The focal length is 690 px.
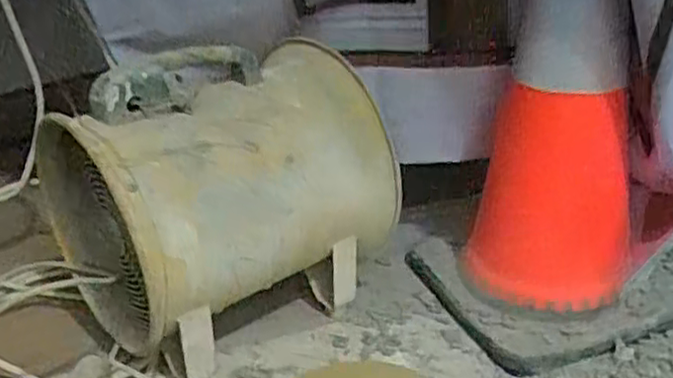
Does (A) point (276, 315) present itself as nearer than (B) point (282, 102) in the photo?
No

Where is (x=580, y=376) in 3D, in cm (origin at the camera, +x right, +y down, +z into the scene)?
(33.7, 25.8, 93.2)

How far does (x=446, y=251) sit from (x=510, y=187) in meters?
0.21

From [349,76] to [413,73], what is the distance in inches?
4.97

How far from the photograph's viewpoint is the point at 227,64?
2.740ft

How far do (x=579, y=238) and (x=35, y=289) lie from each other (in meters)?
0.87

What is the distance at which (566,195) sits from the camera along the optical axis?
1.03 metres

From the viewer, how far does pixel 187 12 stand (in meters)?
0.87

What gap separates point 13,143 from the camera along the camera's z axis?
3.639 feet

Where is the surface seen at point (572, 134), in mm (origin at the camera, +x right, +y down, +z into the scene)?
(333, -77, 960)

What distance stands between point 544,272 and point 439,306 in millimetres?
207

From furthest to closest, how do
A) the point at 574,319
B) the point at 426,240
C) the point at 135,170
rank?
1. the point at 426,240
2. the point at 574,319
3. the point at 135,170

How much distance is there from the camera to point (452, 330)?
102.6cm

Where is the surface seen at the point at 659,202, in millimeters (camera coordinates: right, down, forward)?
(490, 20, 1025)

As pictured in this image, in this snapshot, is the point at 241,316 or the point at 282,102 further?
the point at 241,316

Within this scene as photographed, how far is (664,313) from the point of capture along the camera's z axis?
1.01 m

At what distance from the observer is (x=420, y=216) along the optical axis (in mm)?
1212

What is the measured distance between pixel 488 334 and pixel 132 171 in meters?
0.55

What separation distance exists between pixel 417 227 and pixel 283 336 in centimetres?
32.9

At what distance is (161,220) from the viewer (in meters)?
0.77

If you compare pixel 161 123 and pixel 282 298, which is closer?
pixel 161 123

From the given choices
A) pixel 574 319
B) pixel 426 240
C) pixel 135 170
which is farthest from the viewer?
pixel 426 240

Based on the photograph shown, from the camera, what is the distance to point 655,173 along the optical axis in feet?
3.27
